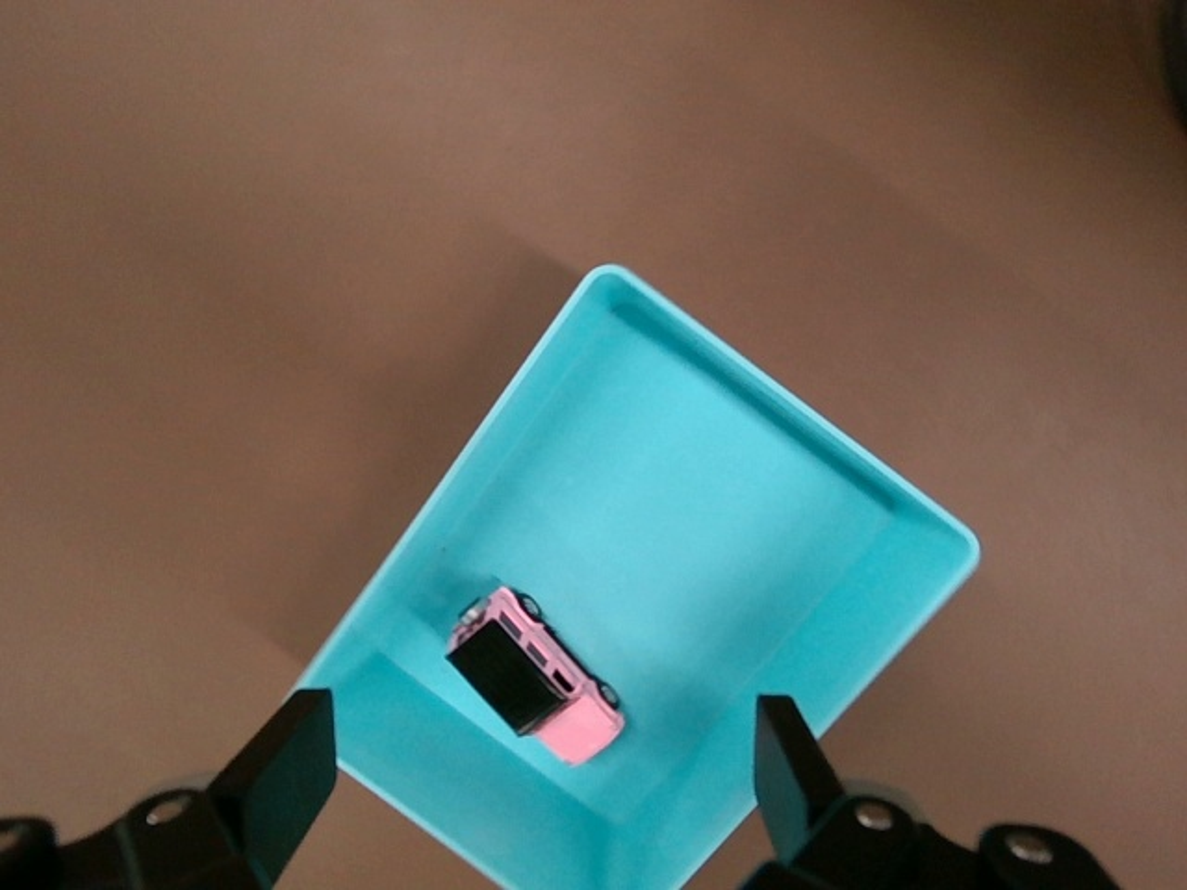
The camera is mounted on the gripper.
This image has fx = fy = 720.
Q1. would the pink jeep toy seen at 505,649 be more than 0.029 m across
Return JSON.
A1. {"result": true}

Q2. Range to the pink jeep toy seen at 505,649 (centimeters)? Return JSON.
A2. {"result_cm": 43.3}

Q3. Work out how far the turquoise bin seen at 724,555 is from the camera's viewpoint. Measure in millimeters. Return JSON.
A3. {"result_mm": 462}

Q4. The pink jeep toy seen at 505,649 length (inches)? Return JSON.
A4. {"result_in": 5.0}

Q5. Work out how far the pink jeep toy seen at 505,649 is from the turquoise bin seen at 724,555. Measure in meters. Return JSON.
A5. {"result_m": 0.150}

